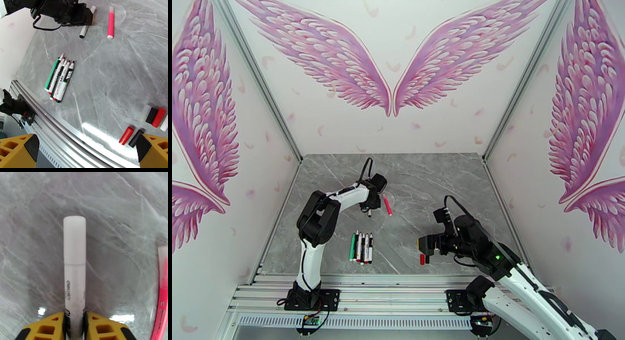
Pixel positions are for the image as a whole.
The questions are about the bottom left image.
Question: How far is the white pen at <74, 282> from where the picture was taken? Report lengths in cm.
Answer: Approx. 7.4 cm

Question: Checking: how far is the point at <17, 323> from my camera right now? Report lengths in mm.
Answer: Approx. 94 mm

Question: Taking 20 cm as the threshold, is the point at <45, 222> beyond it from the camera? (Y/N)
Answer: N

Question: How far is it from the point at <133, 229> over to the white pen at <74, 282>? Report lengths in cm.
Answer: Approx. 6.1 cm

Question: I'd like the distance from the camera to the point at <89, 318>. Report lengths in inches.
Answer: Approx. 3.0 in

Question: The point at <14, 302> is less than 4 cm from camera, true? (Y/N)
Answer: N

